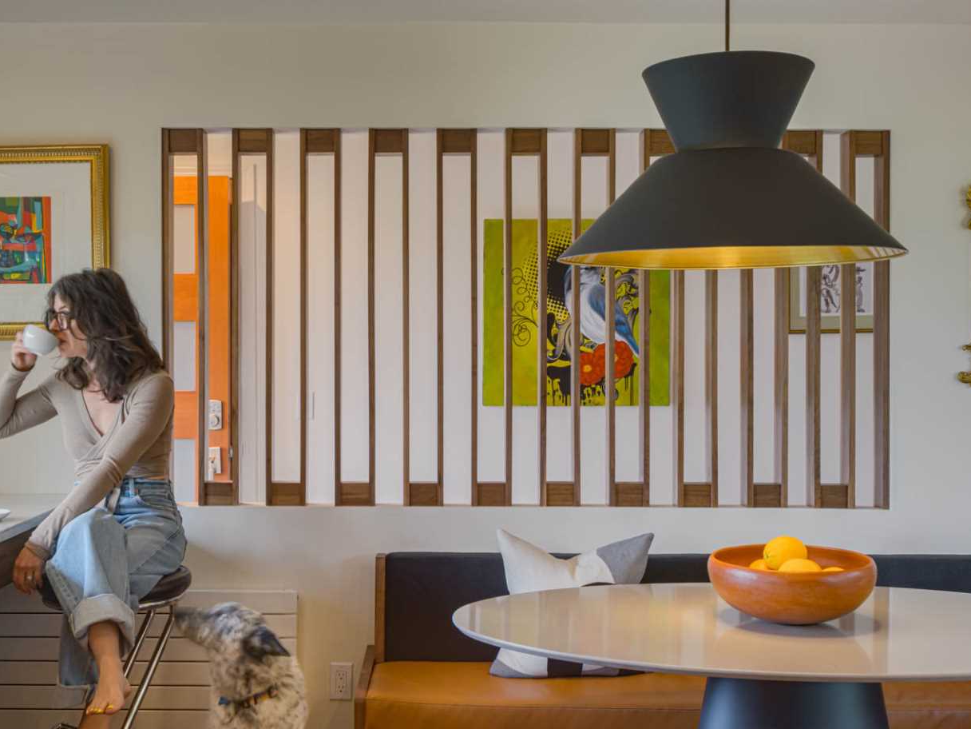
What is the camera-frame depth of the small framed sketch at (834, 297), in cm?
437.9
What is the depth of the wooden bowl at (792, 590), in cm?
207.6
